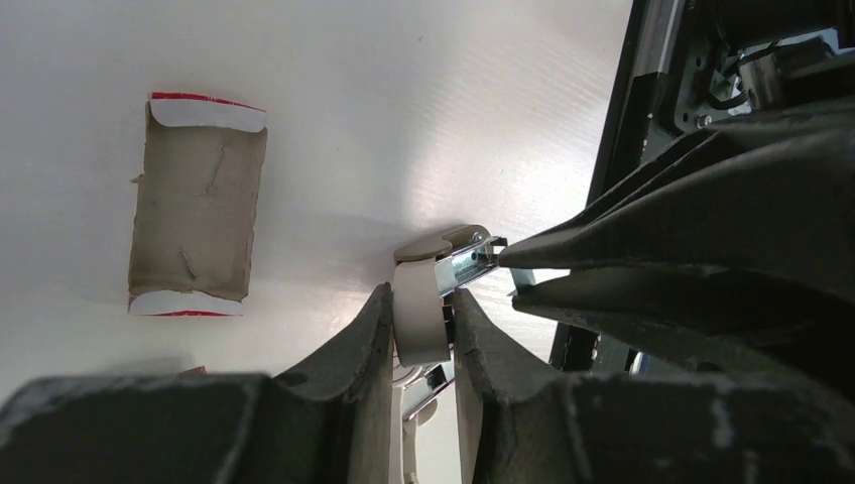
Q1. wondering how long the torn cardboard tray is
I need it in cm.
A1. 7.8

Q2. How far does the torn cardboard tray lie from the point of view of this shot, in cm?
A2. 15.8

